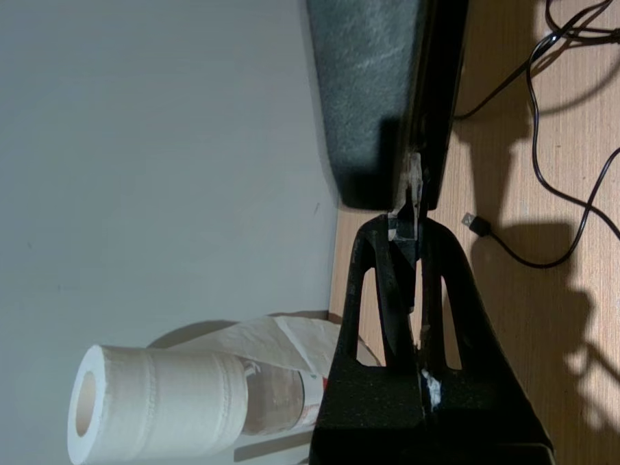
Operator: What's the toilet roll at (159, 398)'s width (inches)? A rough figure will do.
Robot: About 3 inches across.
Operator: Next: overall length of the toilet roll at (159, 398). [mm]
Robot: Best guess, 124 millimetres.
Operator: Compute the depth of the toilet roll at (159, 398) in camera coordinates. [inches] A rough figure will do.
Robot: Somewhere near 12 inches.
